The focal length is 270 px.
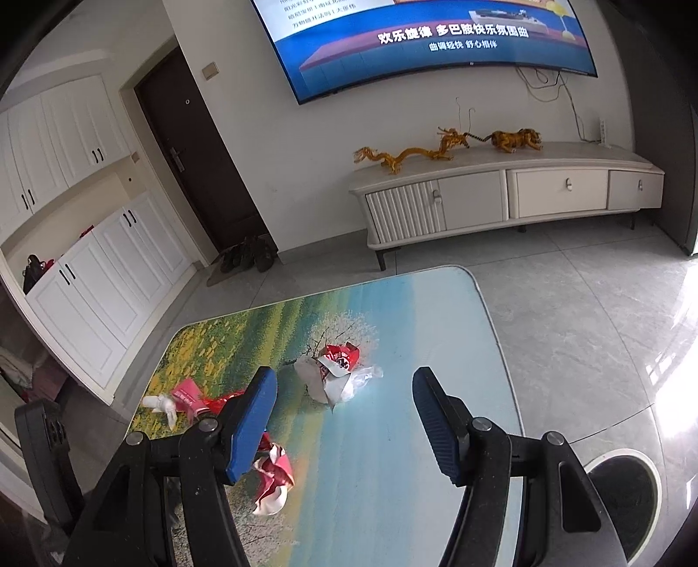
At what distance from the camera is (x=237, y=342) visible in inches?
15.83

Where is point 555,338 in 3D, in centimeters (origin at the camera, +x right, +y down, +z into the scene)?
(66.2, 10.9, 64.8)

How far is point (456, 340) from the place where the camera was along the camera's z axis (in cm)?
26.7

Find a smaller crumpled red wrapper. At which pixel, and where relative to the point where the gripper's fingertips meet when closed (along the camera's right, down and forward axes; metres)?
(273, 478), offset (-0.062, 0.112, 0.059)

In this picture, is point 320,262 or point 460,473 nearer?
point 460,473

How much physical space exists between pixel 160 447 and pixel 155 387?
1.489ft

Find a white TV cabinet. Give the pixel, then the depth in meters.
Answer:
(502, 196), 0.883 meters

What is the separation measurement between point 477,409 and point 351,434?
0.118 meters

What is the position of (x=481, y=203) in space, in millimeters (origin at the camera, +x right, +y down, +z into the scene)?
(548, -401, 921)

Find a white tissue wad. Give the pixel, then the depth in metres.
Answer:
[162, 406], 0.308 metres

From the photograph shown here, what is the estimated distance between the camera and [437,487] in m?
0.168

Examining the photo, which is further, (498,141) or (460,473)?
(498,141)

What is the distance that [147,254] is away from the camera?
169.8cm

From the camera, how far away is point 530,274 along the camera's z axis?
874 mm

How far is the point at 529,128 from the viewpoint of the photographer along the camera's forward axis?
33.65 inches

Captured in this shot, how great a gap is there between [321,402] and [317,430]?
30 mm

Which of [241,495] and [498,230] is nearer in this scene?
[241,495]

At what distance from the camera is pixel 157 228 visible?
1790 mm

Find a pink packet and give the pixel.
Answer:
(188,395)

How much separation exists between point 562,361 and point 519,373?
0.510 feet

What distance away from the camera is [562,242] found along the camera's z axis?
35.98 inches
